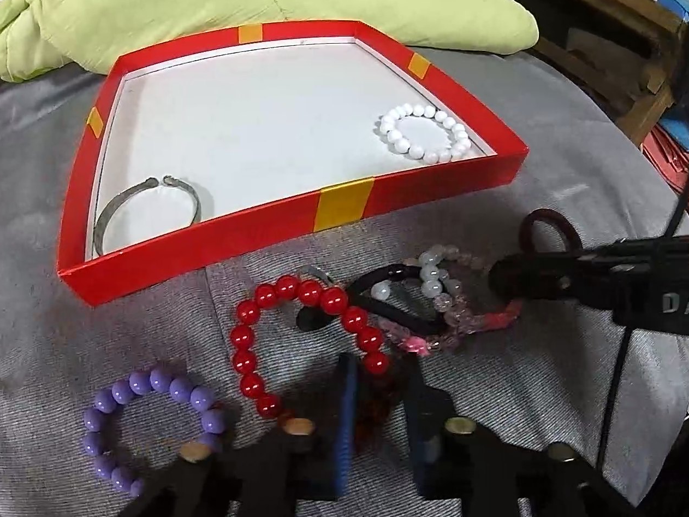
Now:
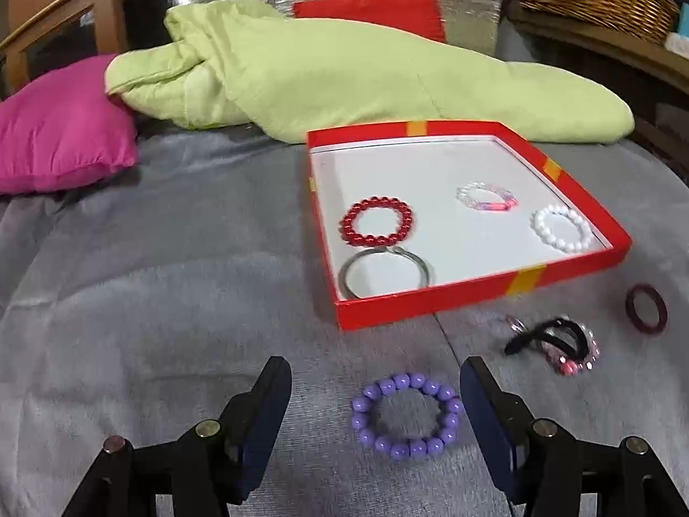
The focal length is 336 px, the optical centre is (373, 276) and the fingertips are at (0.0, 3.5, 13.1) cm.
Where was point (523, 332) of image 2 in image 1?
[336, 288]
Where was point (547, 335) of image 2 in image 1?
[377, 295]
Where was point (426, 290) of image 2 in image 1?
[185, 231]
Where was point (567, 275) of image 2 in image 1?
[419, 196]
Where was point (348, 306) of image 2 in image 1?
[85, 270]
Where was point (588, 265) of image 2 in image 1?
[454, 181]
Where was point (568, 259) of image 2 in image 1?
[418, 171]
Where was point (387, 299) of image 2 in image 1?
[132, 251]
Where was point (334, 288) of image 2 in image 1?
[84, 247]
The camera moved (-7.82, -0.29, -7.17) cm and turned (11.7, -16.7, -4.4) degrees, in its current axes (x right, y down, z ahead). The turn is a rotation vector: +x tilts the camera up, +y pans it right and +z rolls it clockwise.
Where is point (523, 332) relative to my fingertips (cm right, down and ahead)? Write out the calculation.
Same point in image 1: (336, 288)
Lens distortion: too large to triangulate
Depth ≈ 21.1 cm
Right of the camera ≈ 10.3 cm
Down from the camera ≈ 3.8 cm
From the fingertips = (right, down, depth) - fingertips = (10.3, 3.8, 21.1) - (0.0, 3.5, 13.1) = (10.3, 0.3, 8.0) cm
Between the fingers? no
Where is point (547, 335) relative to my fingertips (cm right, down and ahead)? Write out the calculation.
Same point in image 1: (377, 295)
Lens distortion: too large to triangulate
Depth ≈ 19.8 cm
Right of the camera ≈ 11.5 cm
Down from the camera ≈ 3.9 cm
From the fingertips = (right, down, depth) - fingertips = (11.5, 3.9, 19.8) - (0.0, 3.5, 13.1) = (11.5, 0.4, 6.7) cm
Between the fingers? no
